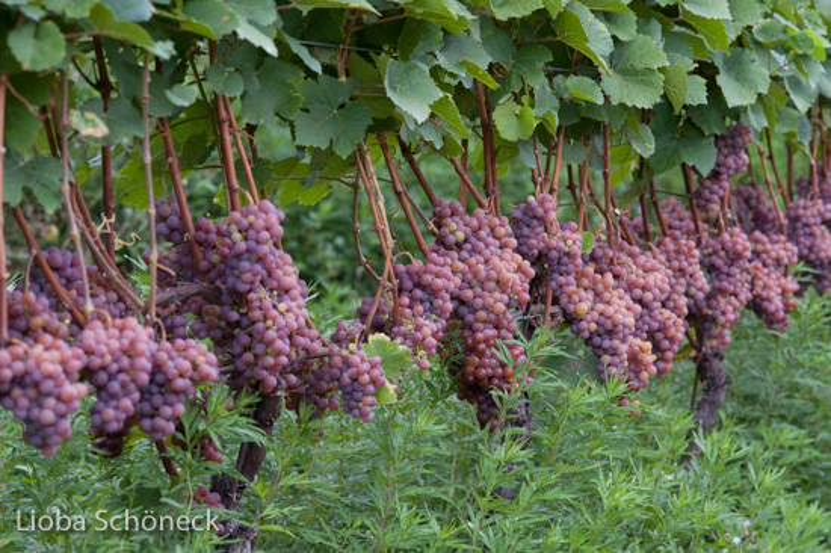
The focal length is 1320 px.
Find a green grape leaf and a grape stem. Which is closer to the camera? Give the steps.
Green grape leaf: at (330, 117), depth ~ 128.2 cm
Grape stem: at (148, 189), depth ~ 111.9 cm
Comparison: 111.9 < 128.2
Answer: grape stem
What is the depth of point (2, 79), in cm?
103.0
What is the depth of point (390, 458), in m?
1.316
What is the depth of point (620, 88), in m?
1.473
